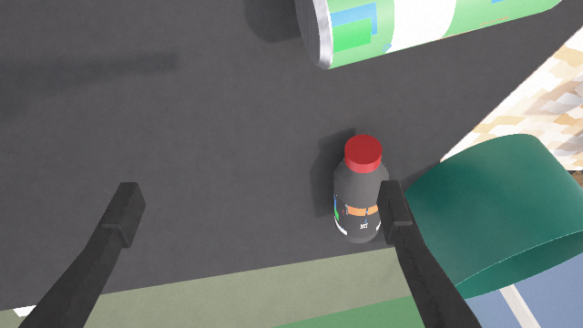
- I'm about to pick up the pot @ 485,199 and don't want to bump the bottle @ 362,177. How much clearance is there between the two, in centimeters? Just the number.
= 4.8
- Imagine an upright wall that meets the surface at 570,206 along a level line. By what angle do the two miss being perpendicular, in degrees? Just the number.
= 90
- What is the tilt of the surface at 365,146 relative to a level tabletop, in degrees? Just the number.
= 90
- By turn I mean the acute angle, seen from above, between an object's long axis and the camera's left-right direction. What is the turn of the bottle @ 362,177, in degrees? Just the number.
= 83
